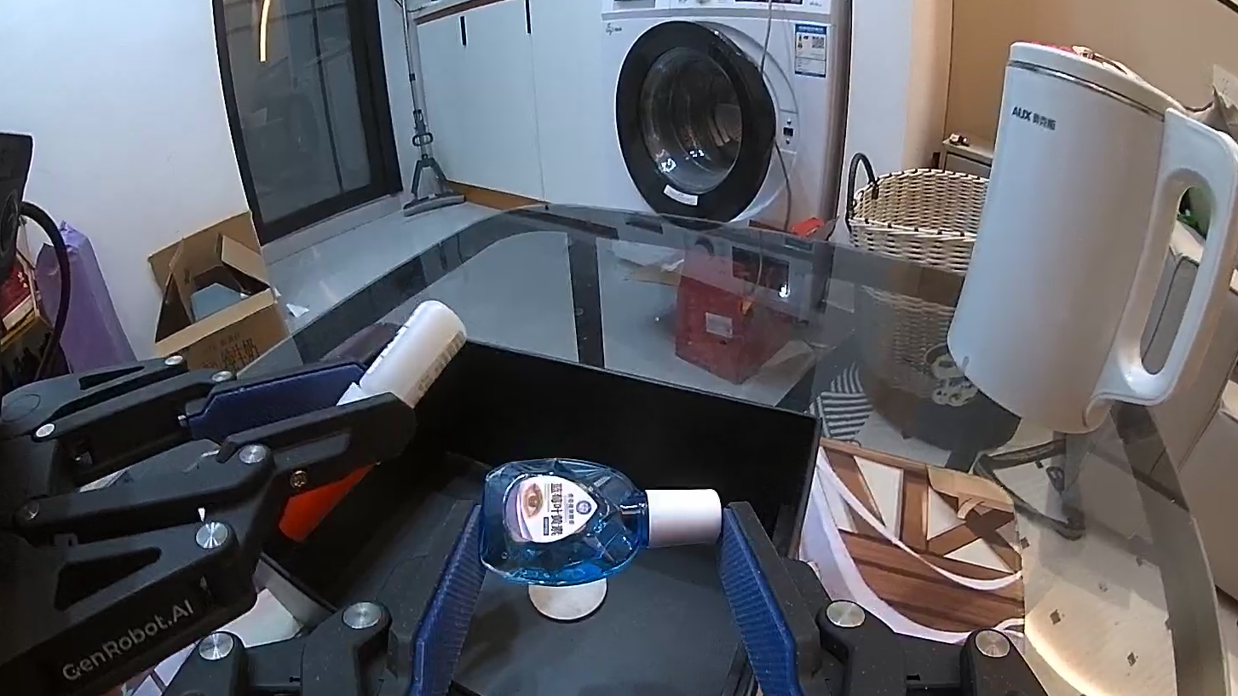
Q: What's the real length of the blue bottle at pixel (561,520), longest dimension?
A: 5.4 centimetres.
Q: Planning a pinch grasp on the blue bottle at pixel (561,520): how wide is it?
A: 2.6 centimetres.
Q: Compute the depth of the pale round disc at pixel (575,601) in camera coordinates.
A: 18.5 centimetres.
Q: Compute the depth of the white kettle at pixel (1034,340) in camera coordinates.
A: 23.8 centimetres.
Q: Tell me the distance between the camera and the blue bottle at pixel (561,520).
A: 11.1 centimetres.
